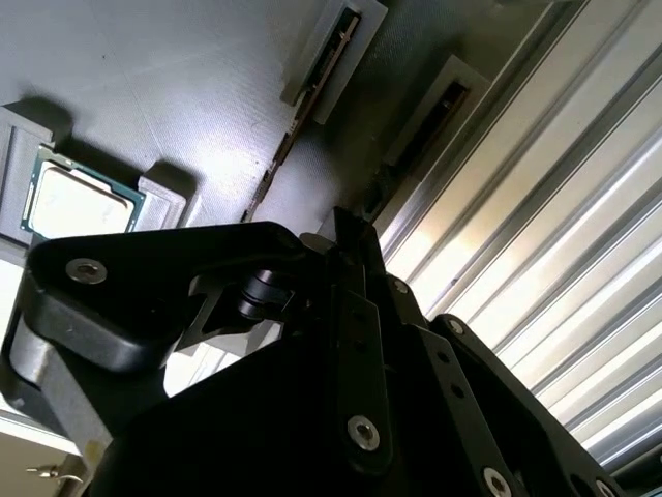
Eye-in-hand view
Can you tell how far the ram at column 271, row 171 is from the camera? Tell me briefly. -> That's 5.8 inches.
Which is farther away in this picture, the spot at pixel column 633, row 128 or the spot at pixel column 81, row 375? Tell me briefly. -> My answer is the spot at pixel column 633, row 128.
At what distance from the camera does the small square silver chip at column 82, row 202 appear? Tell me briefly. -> Looks like 5.6 inches.
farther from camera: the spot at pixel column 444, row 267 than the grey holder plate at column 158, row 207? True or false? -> True
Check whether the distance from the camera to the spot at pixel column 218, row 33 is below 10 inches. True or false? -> True
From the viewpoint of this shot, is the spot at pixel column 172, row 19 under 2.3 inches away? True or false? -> False
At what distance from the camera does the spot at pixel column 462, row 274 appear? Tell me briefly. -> 7.1 inches.
